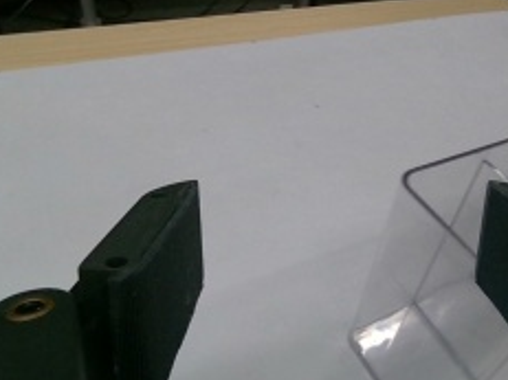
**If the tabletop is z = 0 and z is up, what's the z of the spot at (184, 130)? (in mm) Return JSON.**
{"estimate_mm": 0}

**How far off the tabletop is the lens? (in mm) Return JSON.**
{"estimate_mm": 204}

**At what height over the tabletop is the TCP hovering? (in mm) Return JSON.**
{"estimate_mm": 118}

